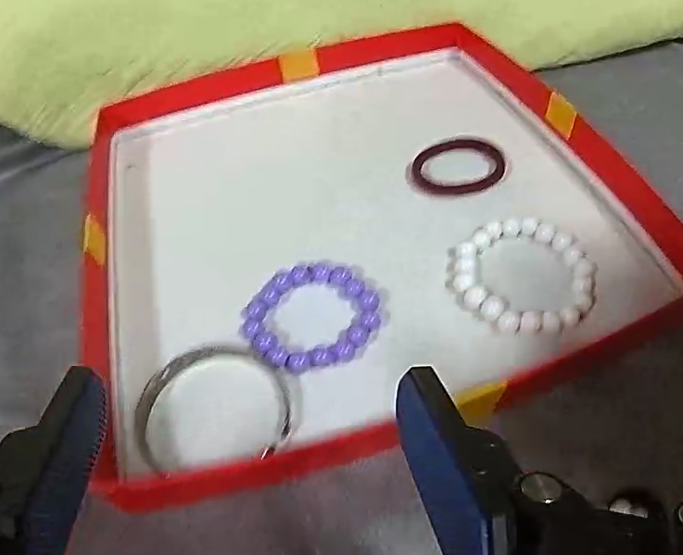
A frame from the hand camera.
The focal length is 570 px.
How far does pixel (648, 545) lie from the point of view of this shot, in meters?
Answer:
0.074
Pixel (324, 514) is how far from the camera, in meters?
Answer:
0.192
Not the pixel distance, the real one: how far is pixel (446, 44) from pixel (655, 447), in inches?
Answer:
12.1
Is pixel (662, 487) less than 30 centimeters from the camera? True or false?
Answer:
True.
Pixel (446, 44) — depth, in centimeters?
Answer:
38.7
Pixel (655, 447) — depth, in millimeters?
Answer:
194
